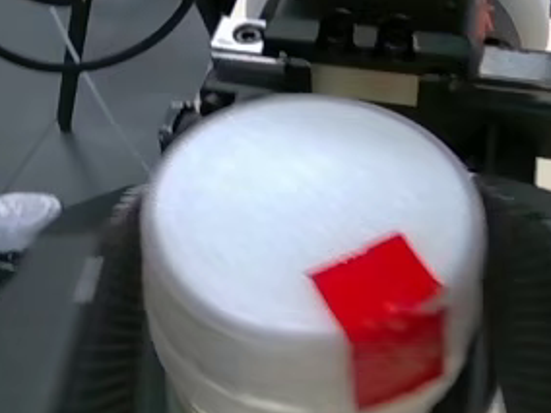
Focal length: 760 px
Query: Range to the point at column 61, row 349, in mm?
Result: 61 mm
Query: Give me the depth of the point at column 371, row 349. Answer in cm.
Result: 8.0 cm
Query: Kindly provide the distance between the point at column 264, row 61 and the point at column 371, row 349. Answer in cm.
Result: 6.4 cm
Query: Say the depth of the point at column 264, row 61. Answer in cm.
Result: 12.9 cm
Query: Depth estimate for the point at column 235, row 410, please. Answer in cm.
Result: 8.7 cm
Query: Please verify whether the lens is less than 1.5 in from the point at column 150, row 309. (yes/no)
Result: no
